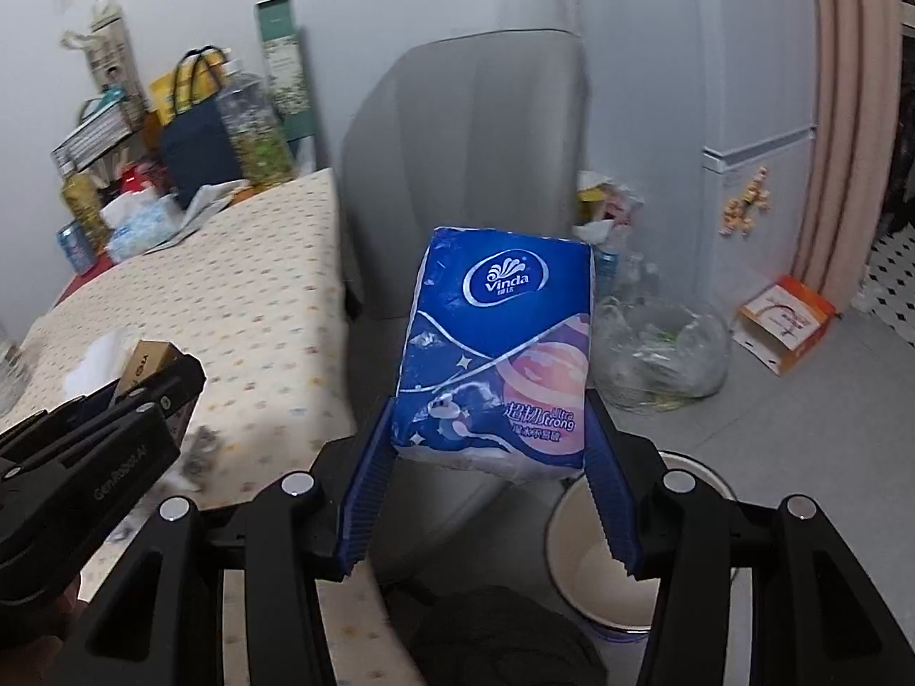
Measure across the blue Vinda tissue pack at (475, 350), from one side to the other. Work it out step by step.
Actual size: about 5.1 cm
Opposite edges: (405, 340), (587, 366)
Size in the image = sqrt((587 - 405)^2 + (366 - 340)^2) = 184 px
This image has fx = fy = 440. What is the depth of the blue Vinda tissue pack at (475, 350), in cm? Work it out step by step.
Depth = focal length * actual size / size in the image = 440 * 5.1 / 184 = 12.2 cm
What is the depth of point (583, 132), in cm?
42.6
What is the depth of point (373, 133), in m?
0.676
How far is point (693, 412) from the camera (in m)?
0.980
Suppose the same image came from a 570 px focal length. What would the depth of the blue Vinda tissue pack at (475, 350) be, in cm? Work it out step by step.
Depth = focal length * actual size / size in the image = 570 * 5.1 / 184 = 15.8 cm
